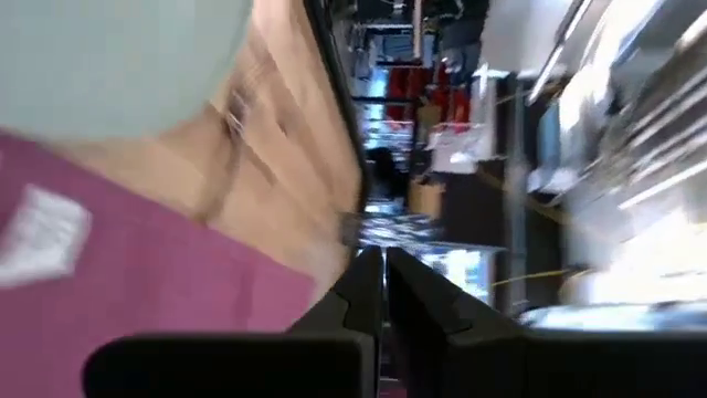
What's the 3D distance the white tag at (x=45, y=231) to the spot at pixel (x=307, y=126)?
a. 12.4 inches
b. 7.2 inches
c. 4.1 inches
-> a.
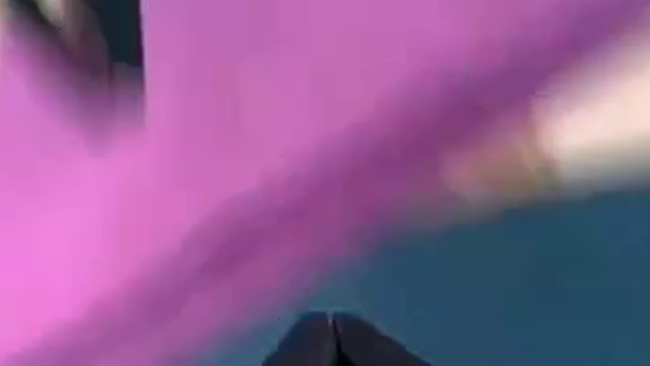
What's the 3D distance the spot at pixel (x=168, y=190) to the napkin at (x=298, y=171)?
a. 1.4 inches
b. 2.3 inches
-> a.
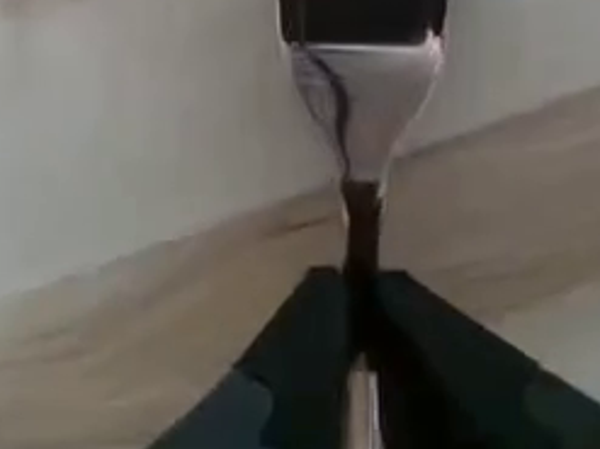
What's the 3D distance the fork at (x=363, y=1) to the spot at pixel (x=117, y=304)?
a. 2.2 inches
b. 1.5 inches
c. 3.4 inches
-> a.
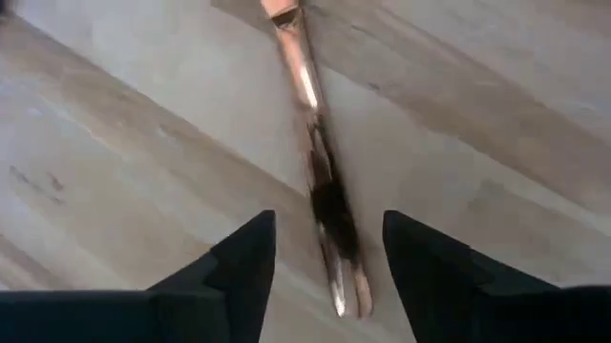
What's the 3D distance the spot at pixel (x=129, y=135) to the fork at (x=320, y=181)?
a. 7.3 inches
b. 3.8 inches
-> b.
